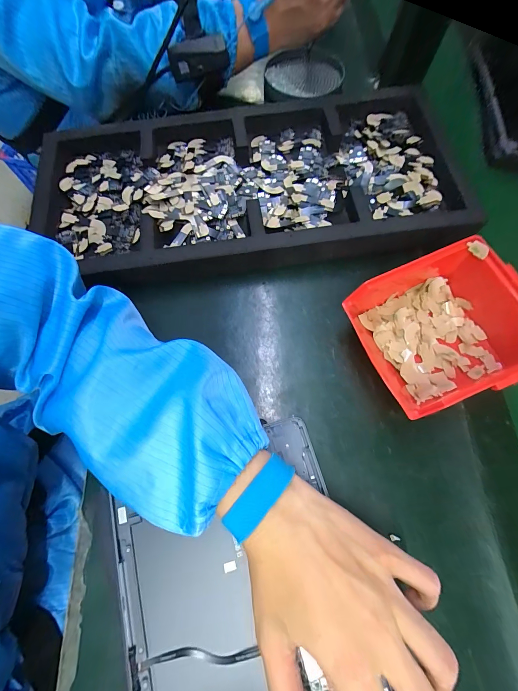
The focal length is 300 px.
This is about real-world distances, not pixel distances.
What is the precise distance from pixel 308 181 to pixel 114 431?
33.2 centimetres

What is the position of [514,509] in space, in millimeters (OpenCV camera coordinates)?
(215, 138, 253)

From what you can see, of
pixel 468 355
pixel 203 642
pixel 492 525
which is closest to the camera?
pixel 203 642

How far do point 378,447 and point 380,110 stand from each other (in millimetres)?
398

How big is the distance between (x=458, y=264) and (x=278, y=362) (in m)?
0.20

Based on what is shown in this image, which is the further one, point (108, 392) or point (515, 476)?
point (515, 476)

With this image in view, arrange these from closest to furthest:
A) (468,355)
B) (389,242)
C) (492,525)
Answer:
(492,525)
(468,355)
(389,242)

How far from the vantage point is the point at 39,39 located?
339 mm

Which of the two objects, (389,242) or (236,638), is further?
(389,242)

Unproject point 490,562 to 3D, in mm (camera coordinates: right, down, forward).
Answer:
(185, 173, 241)

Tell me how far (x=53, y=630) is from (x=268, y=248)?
1.538 feet

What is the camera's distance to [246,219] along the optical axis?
349mm

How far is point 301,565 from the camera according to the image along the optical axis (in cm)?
17.7

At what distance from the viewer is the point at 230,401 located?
0.707ft

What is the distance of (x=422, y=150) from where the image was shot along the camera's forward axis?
14.01 inches

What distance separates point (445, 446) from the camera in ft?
0.88

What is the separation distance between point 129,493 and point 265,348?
0.17 metres

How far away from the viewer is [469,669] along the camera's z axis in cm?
22.3

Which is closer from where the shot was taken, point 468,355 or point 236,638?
point 236,638

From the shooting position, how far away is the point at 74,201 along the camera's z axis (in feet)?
1.16

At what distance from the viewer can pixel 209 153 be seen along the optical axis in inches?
14.83

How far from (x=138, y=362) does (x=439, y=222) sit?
0.32 meters

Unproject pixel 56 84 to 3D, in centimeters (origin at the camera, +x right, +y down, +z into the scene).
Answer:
(-24.7, -31.7, 36.6)
